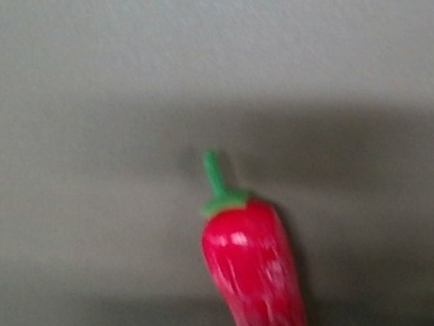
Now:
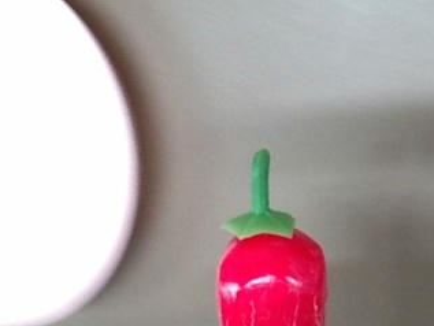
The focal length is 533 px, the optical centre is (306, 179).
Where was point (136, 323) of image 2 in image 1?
out of view
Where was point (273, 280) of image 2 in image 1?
moved
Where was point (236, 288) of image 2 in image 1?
moved
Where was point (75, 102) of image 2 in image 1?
out of view
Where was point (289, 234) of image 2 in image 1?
moved
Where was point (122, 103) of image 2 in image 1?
out of view
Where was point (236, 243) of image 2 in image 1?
moved
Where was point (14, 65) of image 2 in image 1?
out of view
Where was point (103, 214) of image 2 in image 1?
out of view
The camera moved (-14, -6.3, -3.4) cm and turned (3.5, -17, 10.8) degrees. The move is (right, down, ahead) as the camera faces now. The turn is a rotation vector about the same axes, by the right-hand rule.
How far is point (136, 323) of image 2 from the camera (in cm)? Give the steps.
In image 1: out of view, so can't triangulate
Estimated depth ~ 29.7 cm
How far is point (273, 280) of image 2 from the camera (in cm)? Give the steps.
In image 1: it moved, so can't triangulate
Estimated depth ~ 13.0 cm
